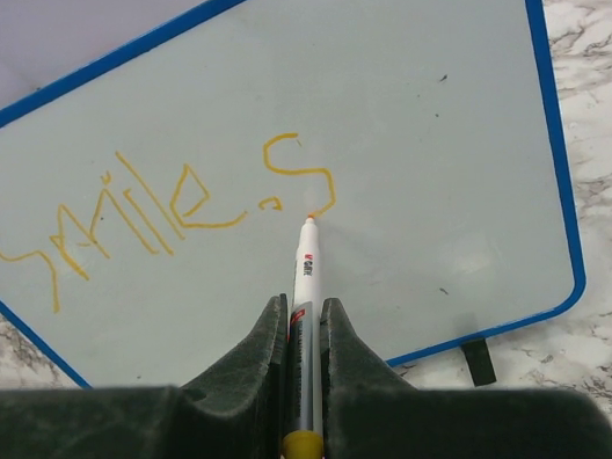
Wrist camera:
1. Checking: how far is the surface at (400, 87) from my camera right now in mm? A rough figure will do. Reply in plain English.
Maybe 179 mm.
2. Measure how far the surface at (527, 347) and the surface at (400, 87) are from each other. In mm, please. A rough figure will do. Reply in plain English.
I'd say 175 mm.
3. i need the depth for the surface at (140, 323)
In mm, please. A rough figure will do. Reply in plain English.
It's 253 mm away.
4. Of the surface at (20, 355) and the surface at (263, 108), which one is farther from the camera? Reply in plain English.
The surface at (20, 355) is more distant.
5. Say whether the surface at (52, 378) sits closer to the lens than the surface at (527, 347) does. Answer yes or no.
No
6. What distance separates the surface at (502, 136) from the camera in mm? A rough figure will do. Reply in plain English.
Depth: 185 mm.
